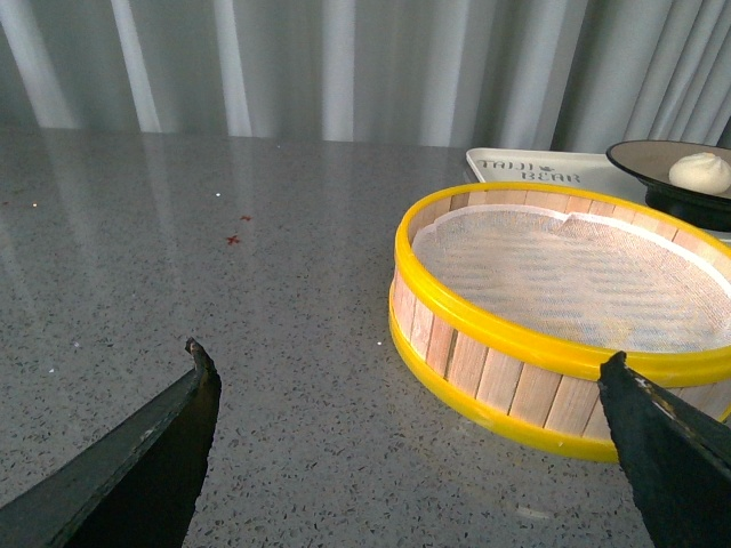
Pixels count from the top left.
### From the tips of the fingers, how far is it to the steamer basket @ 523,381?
Approximately 13.6 cm.

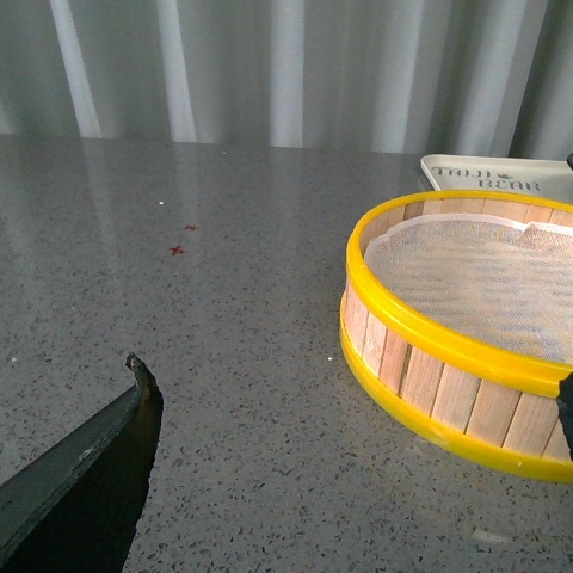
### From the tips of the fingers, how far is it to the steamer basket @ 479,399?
Approximately 13.6 cm.

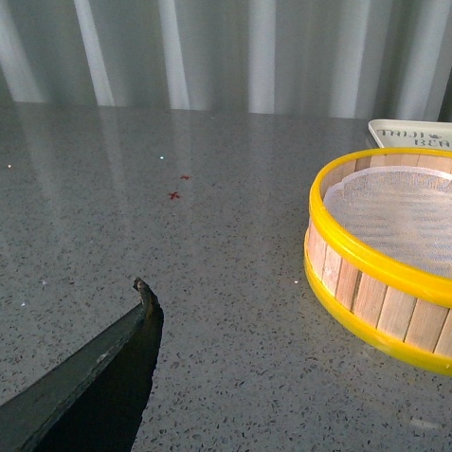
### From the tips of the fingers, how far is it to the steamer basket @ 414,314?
Approximately 13.5 cm.

